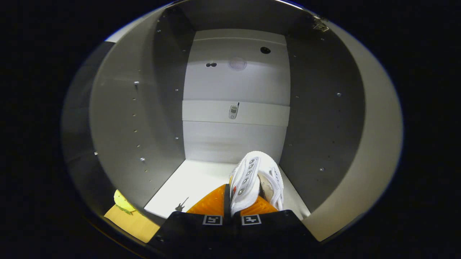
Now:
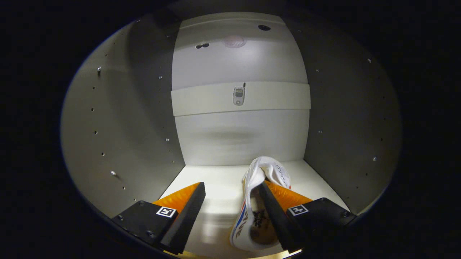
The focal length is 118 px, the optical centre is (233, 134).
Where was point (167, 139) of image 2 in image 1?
[176, 138]
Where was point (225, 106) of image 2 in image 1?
[221, 118]
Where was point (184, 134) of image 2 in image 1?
[188, 135]
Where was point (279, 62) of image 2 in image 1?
[269, 86]
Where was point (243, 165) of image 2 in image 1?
[228, 163]
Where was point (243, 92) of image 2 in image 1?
[237, 110]
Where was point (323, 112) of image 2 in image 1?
[295, 130]
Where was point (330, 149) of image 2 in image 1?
[295, 158]
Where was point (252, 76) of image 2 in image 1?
[246, 97]
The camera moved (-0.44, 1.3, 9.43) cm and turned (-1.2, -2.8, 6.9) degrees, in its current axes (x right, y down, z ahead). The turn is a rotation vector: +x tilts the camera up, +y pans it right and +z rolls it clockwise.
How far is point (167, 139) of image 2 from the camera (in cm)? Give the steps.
Same point in image 1: (176, 138)
Lens distortion: too large to triangulate
Depth ≈ 23.9 cm
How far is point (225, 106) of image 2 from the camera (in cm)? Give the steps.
Same point in image 1: (221, 118)
Lens distortion: too large to triangulate
Depth ≈ 25.5 cm
